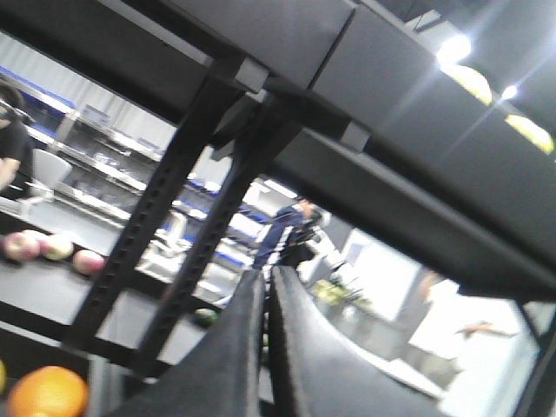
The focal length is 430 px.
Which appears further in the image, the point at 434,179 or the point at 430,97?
the point at 434,179

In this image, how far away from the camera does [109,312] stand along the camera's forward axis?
80.3cm

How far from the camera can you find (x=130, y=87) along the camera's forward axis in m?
0.83

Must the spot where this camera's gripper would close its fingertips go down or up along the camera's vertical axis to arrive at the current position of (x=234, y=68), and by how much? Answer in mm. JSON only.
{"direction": "up", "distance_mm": 149}

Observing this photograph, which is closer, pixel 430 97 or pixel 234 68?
pixel 234 68

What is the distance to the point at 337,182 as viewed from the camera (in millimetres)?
871

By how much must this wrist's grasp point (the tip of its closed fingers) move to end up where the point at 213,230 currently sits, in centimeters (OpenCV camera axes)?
(-10.7, 4.8, 71.7)

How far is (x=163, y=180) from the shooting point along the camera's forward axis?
2.585 ft

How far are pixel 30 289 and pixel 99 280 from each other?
45.2cm

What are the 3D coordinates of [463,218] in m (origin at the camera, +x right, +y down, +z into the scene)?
(0.309, 0.044, 0.681)

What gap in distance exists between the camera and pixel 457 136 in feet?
1.67

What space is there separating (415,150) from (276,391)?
44.6 centimetres

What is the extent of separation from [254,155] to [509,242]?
44.1 centimetres

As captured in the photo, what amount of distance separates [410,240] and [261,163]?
1.633ft

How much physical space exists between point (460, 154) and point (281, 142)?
0.29 meters

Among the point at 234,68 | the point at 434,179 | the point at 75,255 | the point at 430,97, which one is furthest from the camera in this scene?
the point at 75,255

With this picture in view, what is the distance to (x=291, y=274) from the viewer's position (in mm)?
111

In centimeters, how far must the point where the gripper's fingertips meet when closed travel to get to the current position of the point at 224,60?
37.1

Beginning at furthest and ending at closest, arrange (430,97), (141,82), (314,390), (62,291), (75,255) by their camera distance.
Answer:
1. (75,255)
2. (62,291)
3. (141,82)
4. (430,97)
5. (314,390)

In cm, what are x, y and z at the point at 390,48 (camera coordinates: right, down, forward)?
(12.7, -14.7, 44.5)

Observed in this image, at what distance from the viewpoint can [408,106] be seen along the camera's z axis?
0.48 metres

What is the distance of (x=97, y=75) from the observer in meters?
0.84

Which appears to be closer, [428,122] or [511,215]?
[428,122]

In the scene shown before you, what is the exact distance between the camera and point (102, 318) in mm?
805

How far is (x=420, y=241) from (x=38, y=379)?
79.6 centimetres

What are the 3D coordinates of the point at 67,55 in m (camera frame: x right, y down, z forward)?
(-0.381, -0.258, 0.823)

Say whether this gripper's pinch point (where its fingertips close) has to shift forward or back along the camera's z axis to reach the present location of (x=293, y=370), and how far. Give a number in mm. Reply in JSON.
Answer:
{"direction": "back", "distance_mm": 45}
